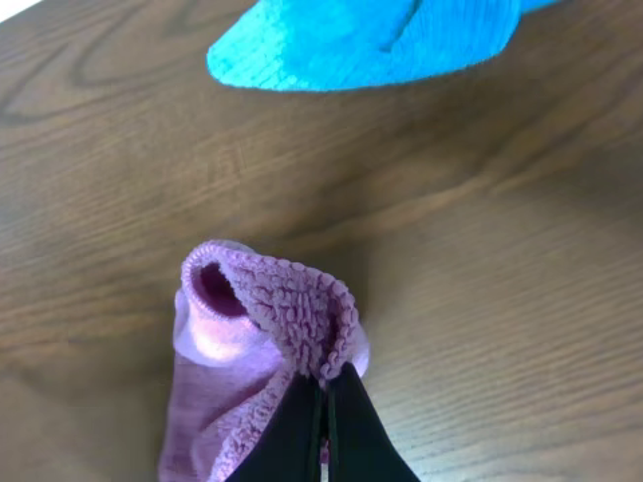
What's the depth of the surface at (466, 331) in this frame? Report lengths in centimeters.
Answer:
28.4 centimeters.
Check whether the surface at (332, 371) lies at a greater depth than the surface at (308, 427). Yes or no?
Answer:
Yes.
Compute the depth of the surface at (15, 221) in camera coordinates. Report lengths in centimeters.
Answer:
38.3 centimeters.
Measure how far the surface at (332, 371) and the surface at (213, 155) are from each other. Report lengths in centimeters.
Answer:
29.3 centimeters.
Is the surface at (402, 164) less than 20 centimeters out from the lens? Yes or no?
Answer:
No.
